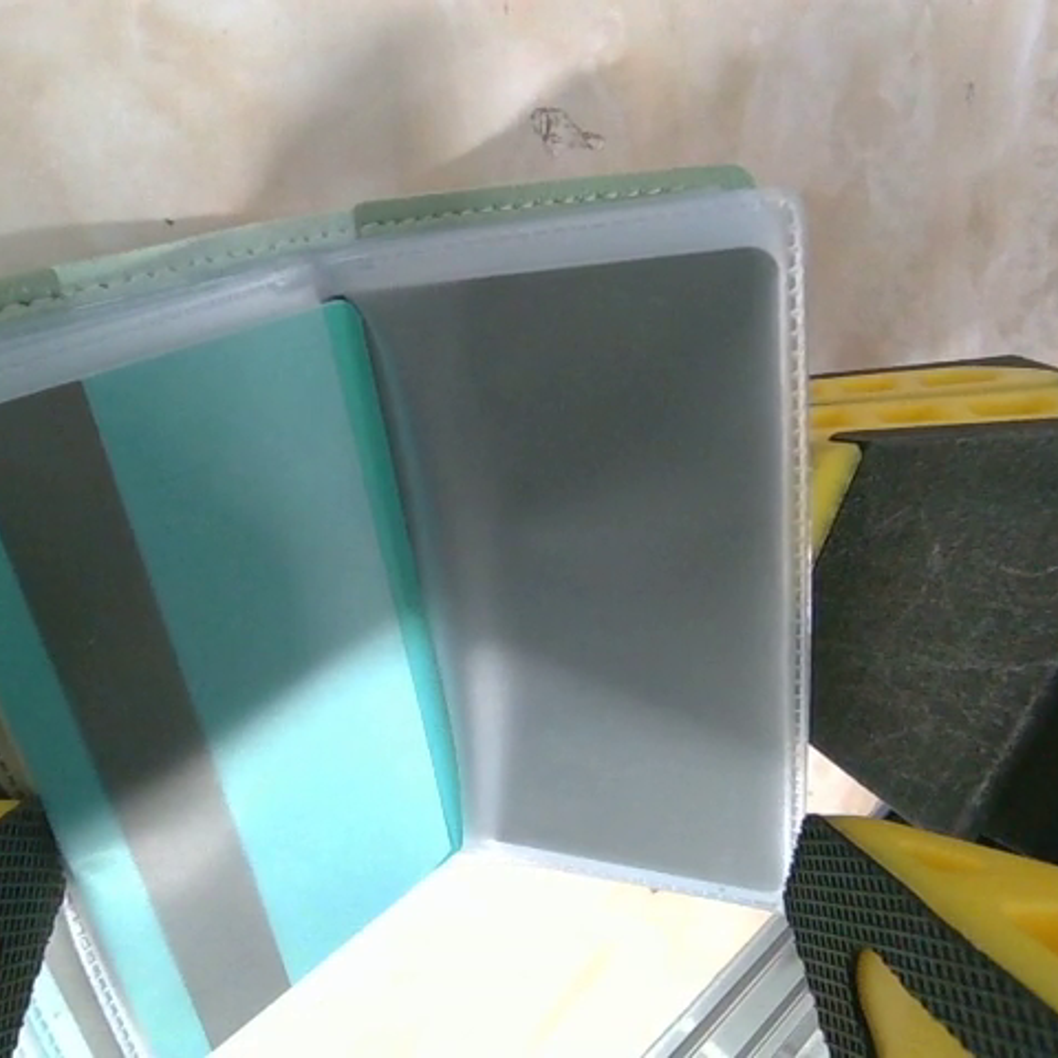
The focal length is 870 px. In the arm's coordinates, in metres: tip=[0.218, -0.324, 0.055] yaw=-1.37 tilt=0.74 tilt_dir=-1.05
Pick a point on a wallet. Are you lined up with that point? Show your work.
Wallet: pixel (338, 552)
Where the gripper would land, going straight down: (313, 775)
Offset right in the image ≈ 0.004 m
Offset up in the image ≈ 0.029 m
Image right, in the arm's axes = (cos(yaw), sin(yaw)) = (cos(-1.37), sin(-1.37)) = (0.199, -0.980)
Image up, in the arm's axes = (-sin(yaw), cos(yaw)) = (0.980, 0.199)
Move = offset right × image right + offset up × image up = 0.004 × (0.199, -0.980) + 0.029 × (0.980, 0.199) = (0.029, 0.002) m
Goal = tip + move = (0.218, -0.324) + (0.029, 0.002) = (0.247, -0.322) m
Distance to move = √(0.029² + 0.002²) = 0.029 m
Lined up (within 0.02 m)? 0.029 ≥ 0.02, so no
